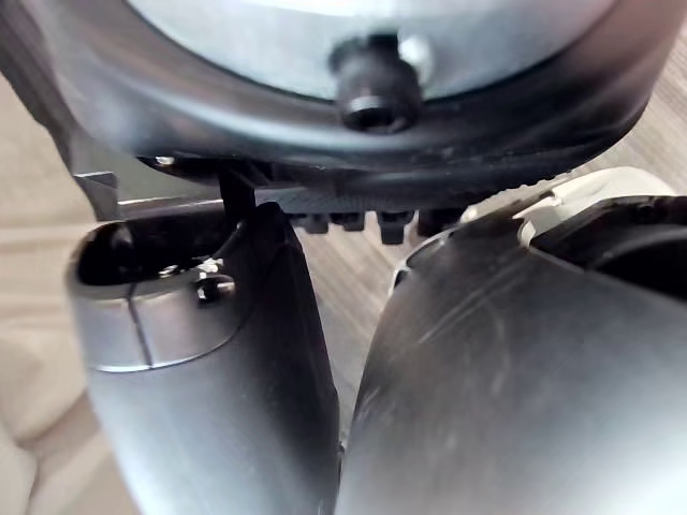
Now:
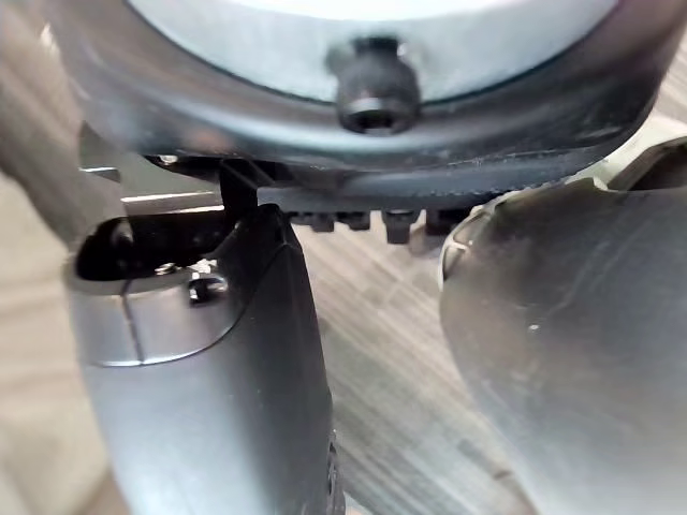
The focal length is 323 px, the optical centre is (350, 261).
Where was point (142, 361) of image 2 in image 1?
moved
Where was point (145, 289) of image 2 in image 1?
on the gripper
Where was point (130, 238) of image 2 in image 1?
on the gripper
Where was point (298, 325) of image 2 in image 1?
on the gripper
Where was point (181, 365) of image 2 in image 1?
moved
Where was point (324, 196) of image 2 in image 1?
on the gripper
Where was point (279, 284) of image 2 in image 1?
on the gripper
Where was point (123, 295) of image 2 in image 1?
on the gripper
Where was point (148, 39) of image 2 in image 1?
on the gripper
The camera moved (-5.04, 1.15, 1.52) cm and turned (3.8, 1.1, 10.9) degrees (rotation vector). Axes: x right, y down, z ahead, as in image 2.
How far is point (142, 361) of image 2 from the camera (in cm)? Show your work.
Same point in image 1: it moved, so can't triangulate
Depth ~ 4.7 cm
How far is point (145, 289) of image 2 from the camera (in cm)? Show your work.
Same point in image 1: it moves with the camera, so can't triangulate
Depth ~ 4.4 cm
